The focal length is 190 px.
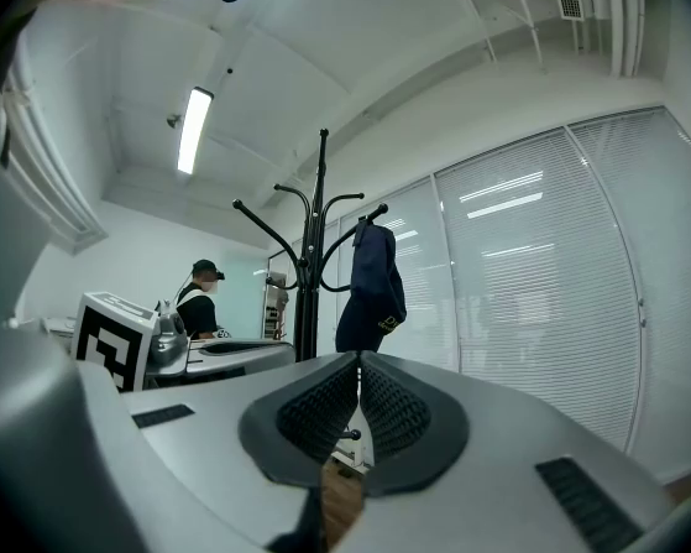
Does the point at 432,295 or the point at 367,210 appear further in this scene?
the point at 367,210

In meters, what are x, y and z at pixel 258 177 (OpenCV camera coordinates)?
(-1.438, -1.589, 2.696)

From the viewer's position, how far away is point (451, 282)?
1.072 metres

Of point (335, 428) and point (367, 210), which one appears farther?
point (367, 210)

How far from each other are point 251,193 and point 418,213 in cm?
306.3

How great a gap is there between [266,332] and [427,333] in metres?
2.664

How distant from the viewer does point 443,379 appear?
0.242 ft

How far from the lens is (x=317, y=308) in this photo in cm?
41.0

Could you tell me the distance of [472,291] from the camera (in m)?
0.976

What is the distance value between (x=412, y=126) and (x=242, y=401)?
2.124 meters

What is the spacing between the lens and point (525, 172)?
758mm

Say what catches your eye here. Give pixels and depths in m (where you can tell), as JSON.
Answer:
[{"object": "cap", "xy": [373, 280]}, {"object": "pole", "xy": [313, 287], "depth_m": 0.409}]

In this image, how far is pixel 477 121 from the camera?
0.972m

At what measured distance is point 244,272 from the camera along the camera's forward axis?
3.051m

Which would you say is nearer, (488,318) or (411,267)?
(488,318)

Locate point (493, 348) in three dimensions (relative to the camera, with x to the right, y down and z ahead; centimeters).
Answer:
(83.2, 42.3, 84.6)

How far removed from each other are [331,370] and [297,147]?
110.32 inches

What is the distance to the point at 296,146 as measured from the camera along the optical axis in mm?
2168
